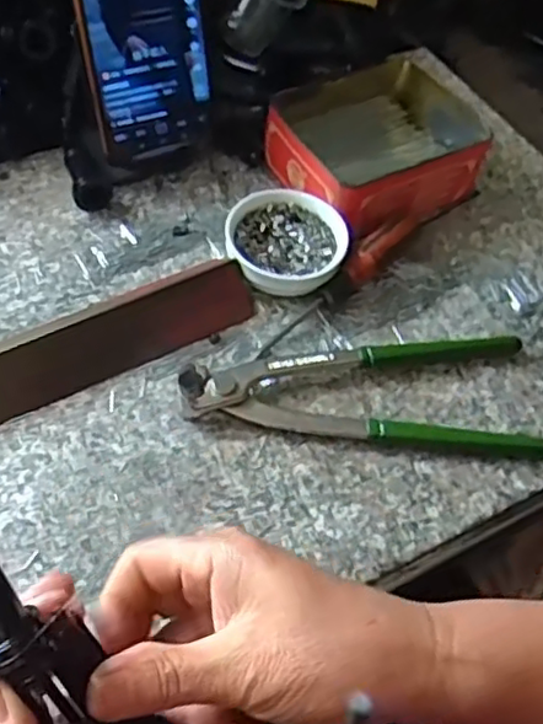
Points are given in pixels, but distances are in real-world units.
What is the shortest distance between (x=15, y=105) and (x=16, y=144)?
0.082 feet

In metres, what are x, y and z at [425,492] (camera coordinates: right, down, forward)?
(0.079, 0.068, 0.387)

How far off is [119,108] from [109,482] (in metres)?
0.237

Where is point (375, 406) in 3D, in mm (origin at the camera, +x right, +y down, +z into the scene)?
(57, 25, 415)

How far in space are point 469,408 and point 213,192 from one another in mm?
222

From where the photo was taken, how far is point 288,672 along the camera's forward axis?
24.8 cm

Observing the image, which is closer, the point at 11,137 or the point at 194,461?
the point at 194,461

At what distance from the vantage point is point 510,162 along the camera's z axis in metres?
0.552

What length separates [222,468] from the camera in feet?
1.247

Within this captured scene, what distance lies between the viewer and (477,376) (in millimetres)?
435

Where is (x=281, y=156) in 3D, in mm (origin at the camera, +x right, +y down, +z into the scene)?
(7, -137, 495)

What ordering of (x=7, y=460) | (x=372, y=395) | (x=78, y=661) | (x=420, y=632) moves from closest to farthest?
(x=78, y=661) → (x=420, y=632) → (x=7, y=460) → (x=372, y=395)

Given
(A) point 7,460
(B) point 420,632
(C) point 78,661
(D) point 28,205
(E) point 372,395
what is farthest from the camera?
(D) point 28,205

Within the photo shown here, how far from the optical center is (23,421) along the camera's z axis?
15.09 inches

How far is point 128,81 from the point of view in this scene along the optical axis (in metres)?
0.453

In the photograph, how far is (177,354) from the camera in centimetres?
41.9

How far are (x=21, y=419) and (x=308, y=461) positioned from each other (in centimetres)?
15.4

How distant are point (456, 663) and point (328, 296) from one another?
23.1 cm

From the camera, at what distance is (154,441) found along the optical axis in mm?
385

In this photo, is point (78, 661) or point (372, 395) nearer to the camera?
point (78, 661)

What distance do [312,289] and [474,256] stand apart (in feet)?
0.400

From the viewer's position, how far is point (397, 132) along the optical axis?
0.560m

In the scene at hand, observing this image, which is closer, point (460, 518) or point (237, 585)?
point (237, 585)
